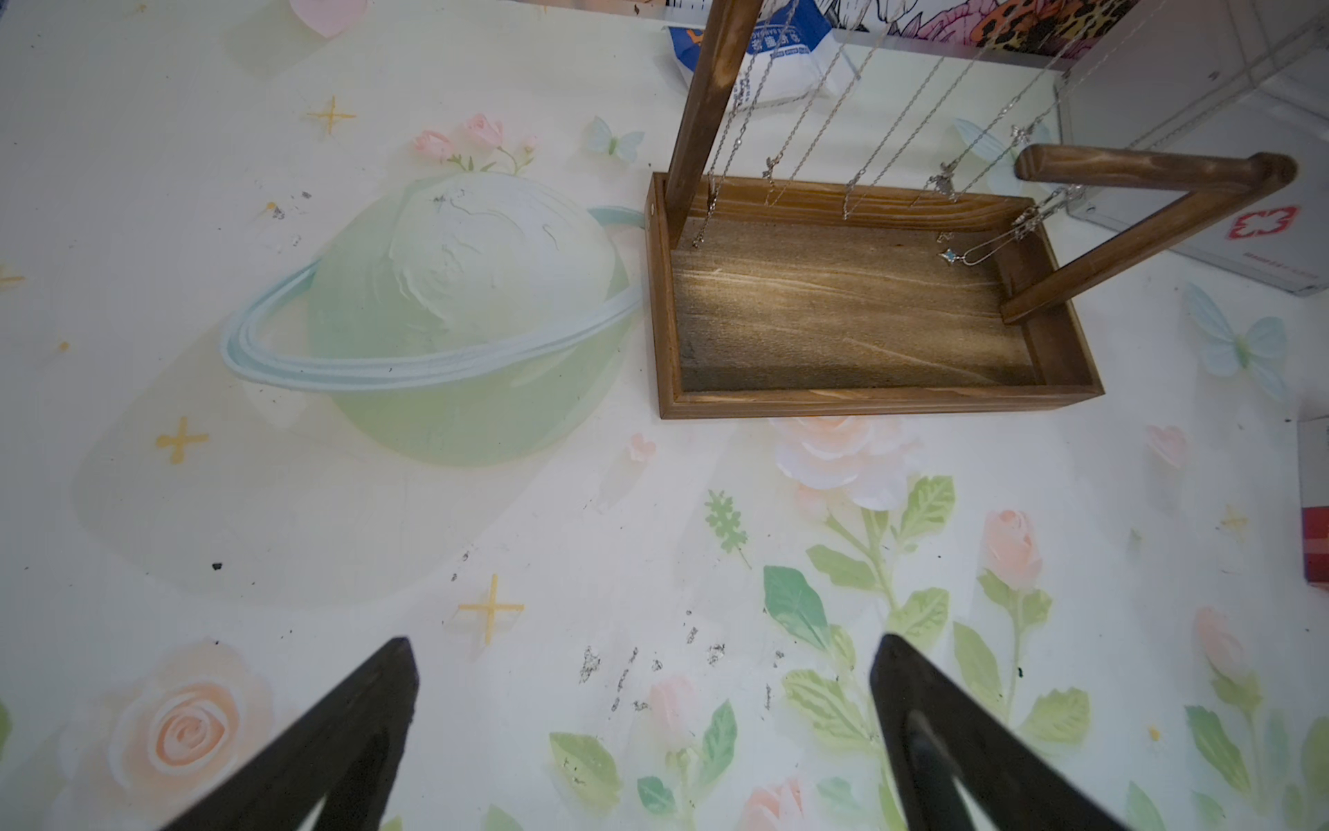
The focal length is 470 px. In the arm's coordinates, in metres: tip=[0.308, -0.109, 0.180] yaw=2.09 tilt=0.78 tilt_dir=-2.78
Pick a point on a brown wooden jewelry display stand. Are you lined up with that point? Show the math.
Brown wooden jewelry display stand: at (814, 316)
Going straight down, the gripper lands at: (602, 597)
Error right in the picture ≈ 0.147 m
Error up in the picture ≈ 0.175 m
Picture right, in the arm's axes = (cos(yaw), sin(yaw)) = (cos(2.09), sin(2.09)) = (-0.496, 0.868)
Picture up, in the arm's axes = (-sin(yaw), cos(yaw)) = (-0.868, -0.496)
Move = error right × picture right + error up × picture up = 0.147 × (-0.496, 0.868) + 0.175 × (-0.868, -0.496) = (-0.225, 0.041) m
Goal = tip + move = (0.308, -0.109) + (-0.225, 0.041) = (0.083, -0.068) m
Distance to move = √((-0.225)² + 0.041²) = 0.229 m
Lined up (within 0.02 m)? 0.229 ≥ 0.02, so no
